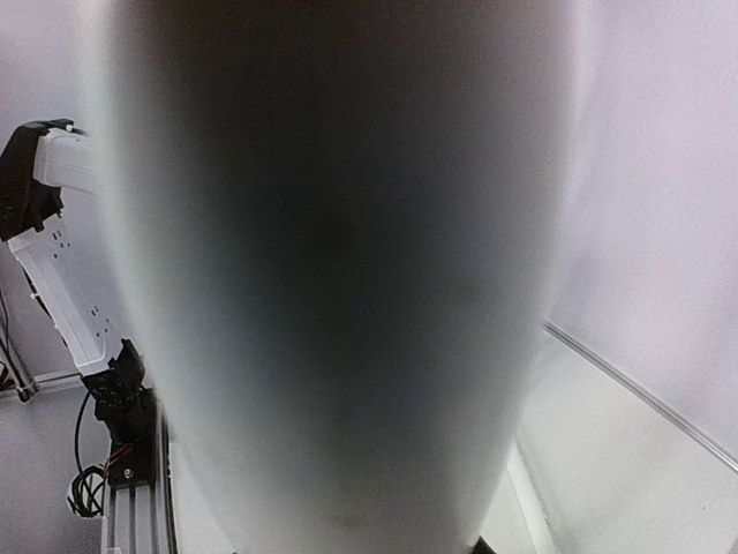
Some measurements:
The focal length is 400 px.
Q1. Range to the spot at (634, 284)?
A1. ~56.2 cm

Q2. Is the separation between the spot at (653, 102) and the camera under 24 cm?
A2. nope

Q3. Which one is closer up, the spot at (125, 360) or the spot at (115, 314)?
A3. the spot at (125, 360)

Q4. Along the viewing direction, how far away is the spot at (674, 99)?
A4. ~41.3 cm

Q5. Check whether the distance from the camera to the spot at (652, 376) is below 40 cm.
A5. nope

